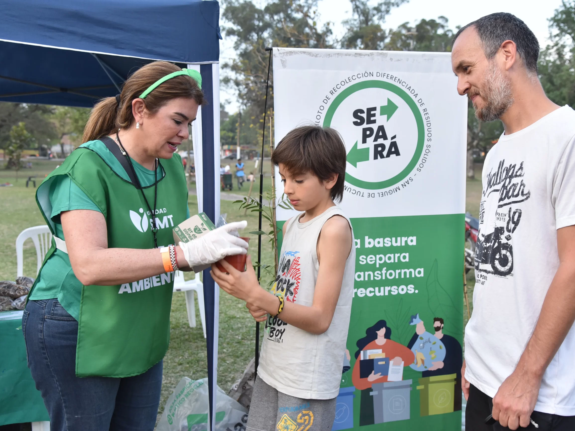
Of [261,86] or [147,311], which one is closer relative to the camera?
[147,311]

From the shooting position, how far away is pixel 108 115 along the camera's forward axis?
1620 millimetres

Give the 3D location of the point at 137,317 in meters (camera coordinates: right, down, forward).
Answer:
(-0.49, 0.33, 1.47)

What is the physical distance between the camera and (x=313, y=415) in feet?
4.83

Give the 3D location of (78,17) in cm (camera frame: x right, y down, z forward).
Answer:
(-102, -97, 218)

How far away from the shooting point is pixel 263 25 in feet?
79.4

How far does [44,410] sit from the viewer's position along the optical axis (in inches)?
96.3

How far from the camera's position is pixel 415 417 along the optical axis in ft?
8.05

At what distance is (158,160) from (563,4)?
106 ft

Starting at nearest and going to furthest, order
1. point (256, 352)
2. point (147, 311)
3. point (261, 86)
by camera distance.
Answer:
point (147, 311), point (256, 352), point (261, 86)

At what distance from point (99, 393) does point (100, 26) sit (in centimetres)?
173

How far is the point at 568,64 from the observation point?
24.2 metres

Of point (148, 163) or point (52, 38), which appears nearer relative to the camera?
point (148, 163)

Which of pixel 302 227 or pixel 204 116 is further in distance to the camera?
pixel 204 116

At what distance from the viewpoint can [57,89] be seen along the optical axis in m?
4.38

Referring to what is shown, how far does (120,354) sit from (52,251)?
410 millimetres

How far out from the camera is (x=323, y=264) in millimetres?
1424

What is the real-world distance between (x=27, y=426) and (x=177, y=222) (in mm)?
2130

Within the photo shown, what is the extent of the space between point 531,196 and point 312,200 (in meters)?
0.66

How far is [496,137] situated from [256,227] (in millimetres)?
20365

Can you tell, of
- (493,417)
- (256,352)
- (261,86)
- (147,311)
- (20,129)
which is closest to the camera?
(493,417)

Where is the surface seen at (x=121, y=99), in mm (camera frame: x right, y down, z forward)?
(-577, -403, 1546)

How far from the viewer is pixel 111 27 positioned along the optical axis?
88.1 inches
